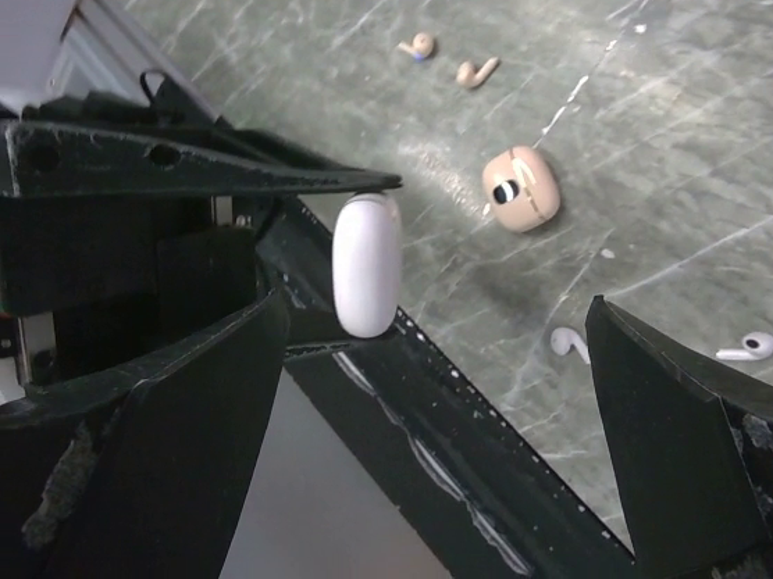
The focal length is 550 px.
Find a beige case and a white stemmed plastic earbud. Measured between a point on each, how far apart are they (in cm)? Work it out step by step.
Beige case: at (522, 193), depth ≈ 35.1 cm
White stemmed plastic earbud: at (562, 339), depth ≈ 35.5 cm
Difference across the image ≈ 9.8 cm
Depth difference = 35.5 - 35.1 = 0.4 cm
Straight-line distance = √(difference across the image² + depth difference²) = √(9.8² + 0.4²) = 9.8 cm
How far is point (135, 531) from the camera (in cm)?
8.1
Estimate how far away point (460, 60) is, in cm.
39.9
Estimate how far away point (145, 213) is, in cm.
20.4
